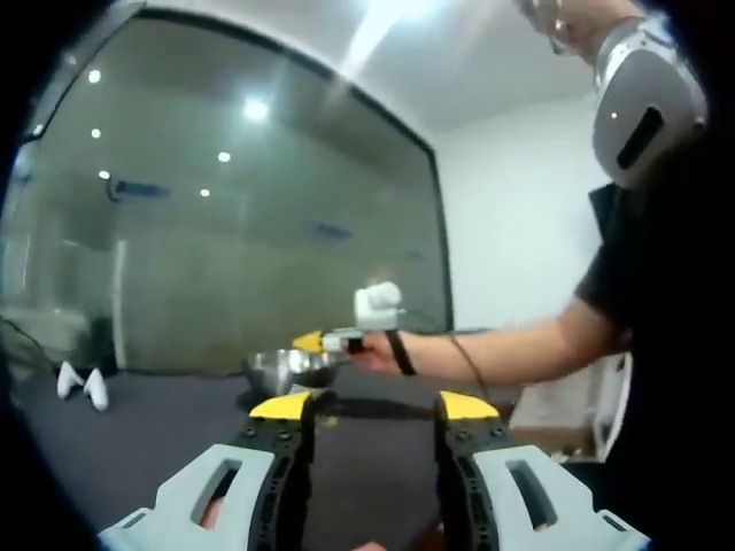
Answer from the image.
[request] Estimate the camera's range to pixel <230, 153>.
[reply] 71.6 centimetres
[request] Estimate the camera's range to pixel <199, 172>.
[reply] 61.9 centimetres
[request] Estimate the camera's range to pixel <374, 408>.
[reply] 41.5 centimetres
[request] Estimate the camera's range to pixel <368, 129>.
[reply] 132.6 centimetres
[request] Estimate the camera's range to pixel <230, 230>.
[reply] 72.0 centimetres
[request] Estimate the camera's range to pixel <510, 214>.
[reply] 146.2 centimetres
